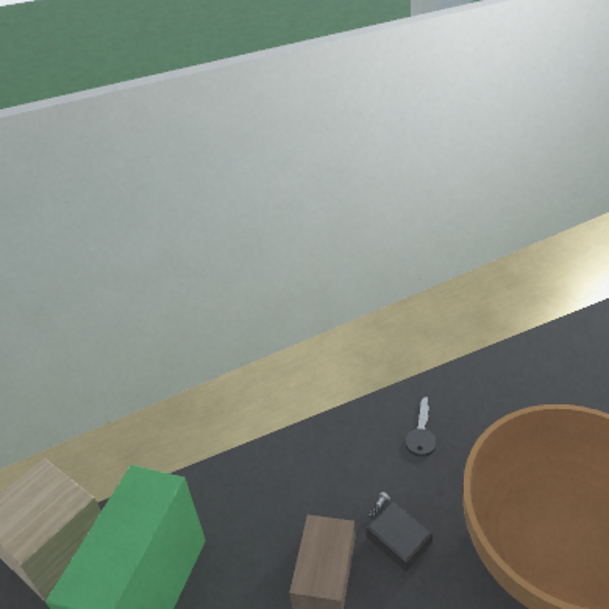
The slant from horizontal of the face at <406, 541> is 0 deg.
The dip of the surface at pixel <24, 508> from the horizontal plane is 0 deg.
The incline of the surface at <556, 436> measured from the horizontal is 67 deg.
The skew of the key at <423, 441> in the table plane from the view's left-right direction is 86 deg.
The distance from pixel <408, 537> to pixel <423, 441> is 0.080 m.
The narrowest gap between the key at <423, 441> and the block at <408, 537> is 0.046 m.
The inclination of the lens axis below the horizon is 42 deg.
